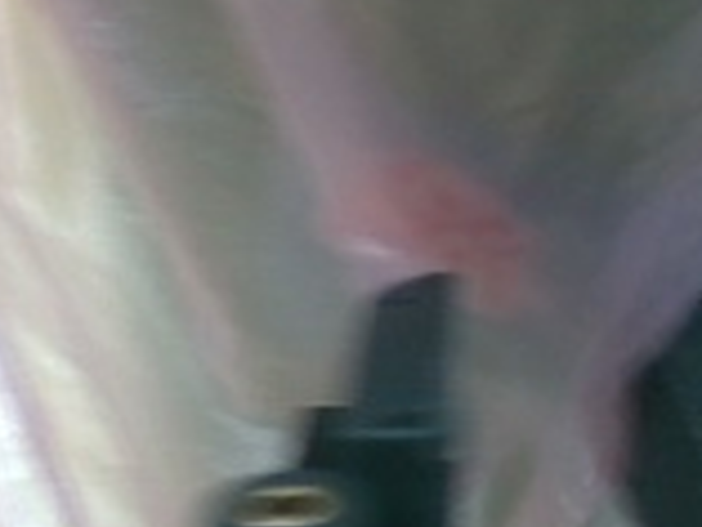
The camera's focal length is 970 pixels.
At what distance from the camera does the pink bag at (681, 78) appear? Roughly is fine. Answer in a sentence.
The range from the camera to the pink bag at (681, 78) is 9 centimeters.
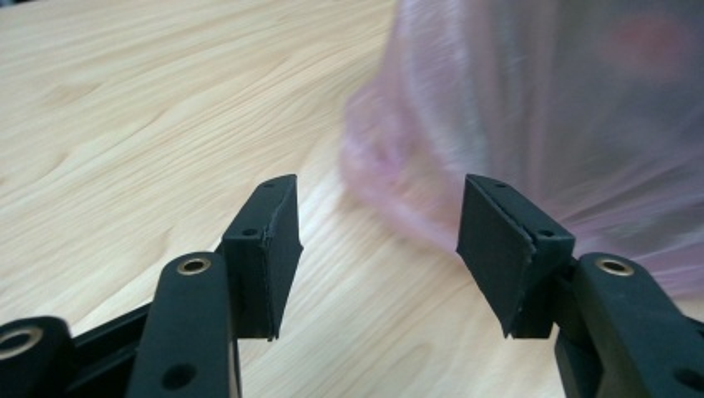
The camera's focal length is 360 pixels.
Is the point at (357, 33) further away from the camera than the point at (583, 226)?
yes
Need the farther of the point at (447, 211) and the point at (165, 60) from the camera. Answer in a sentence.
Of the point at (447, 211) and the point at (165, 60), the one sitting further away is the point at (165, 60).
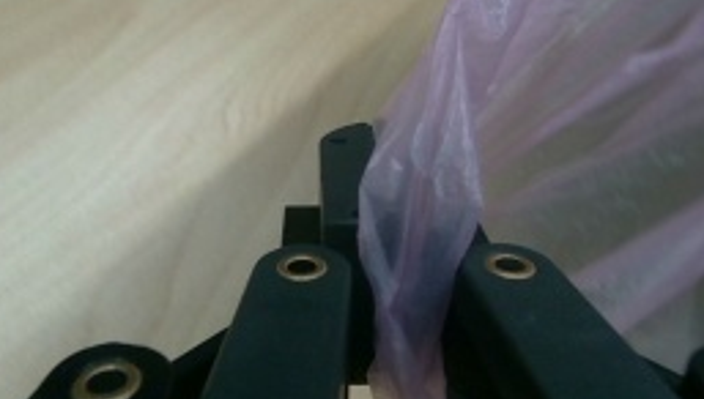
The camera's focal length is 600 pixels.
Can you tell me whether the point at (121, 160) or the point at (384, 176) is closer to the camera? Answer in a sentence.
For the point at (121, 160) versus the point at (384, 176), closer to the camera is the point at (384, 176).
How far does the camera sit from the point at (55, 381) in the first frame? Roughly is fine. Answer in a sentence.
The depth of the point at (55, 381) in the first frame is 19 centimeters.
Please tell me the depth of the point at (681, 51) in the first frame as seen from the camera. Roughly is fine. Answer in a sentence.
Measured from the camera, the point at (681, 51) in the first frame is 9 centimeters away.
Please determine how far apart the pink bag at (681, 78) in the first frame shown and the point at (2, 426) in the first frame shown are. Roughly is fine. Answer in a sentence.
Between the pink bag at (681, 78) in the first frame shown and the point at (2, 426) in the first frame shown, the distance is 16 centimeters.
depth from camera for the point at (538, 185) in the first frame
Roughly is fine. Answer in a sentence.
The camera is separated from the point at (538, 185) in the first frame by 10 centimeters.
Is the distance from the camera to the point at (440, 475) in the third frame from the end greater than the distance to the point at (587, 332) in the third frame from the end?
no
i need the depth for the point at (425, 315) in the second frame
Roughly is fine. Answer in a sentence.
Relative to the camera, the point at (425, 315) in the second frame sits at a depth of 17 centimeters.
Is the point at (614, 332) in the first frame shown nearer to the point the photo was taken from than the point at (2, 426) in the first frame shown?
yes
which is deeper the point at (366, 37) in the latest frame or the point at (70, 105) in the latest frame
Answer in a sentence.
Of the point at (366, 37) in the latest frame and the point at (70, 105) in the latest frame, the one farther from the camera is the point at (366, 37) in the latest frame.
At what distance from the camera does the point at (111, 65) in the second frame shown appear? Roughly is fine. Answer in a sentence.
Looking through the camera, the point at (111, 65) in the second frame shown is about 29 centimeters away.
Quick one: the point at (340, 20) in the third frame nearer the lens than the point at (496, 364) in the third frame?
no
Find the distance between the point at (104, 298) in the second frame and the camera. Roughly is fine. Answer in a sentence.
Relative to the camera, the point at (104, 298) in the second frame sits at a depth of 16 centimeters.
